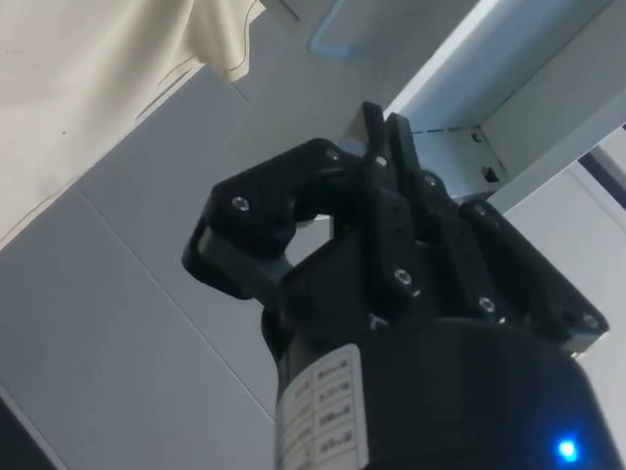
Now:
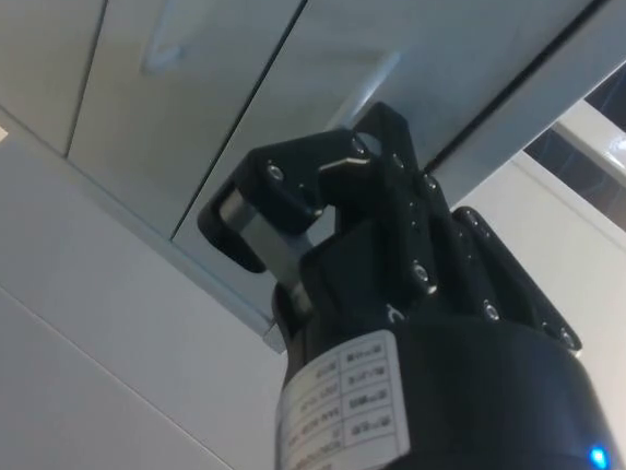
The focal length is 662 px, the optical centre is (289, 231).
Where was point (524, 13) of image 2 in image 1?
out of view
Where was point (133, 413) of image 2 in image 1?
[224, 387]
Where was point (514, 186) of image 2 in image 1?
[614, 241]
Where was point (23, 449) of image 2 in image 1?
[119, 401]
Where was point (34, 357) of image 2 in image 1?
[147, 319]
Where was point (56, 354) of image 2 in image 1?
[166, 319]
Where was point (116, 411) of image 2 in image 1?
[208, 381]
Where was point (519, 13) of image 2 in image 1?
out of view
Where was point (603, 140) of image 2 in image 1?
out of view
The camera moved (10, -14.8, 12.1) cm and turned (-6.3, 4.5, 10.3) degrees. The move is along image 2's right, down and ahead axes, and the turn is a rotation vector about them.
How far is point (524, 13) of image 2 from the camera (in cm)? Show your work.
Match in image 1: out of view, so can't triangulate
Depth by eye ≈ 21.0 cm
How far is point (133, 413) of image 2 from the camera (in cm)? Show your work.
Match in image 1: (224, 387)
Lens distortion: small
With the camera's turn undone = (224, 387) rotated by (6.3, -4.5, -10.3) degrees = (195, 327)
Parallax in y = 327 − 413 = -86 px
Pixels from centre = 327 − 231 = 96 px
Depth = (focal length × move down − pixels from centre × move ahead) ÷ parallax = (662 × (-14.8) − 96 × 12.1) ÷ (-86) = (-9797.6 − 1161.6) ÷ (-86) = -10959.2 ÷ (-86) = 127.4 cm
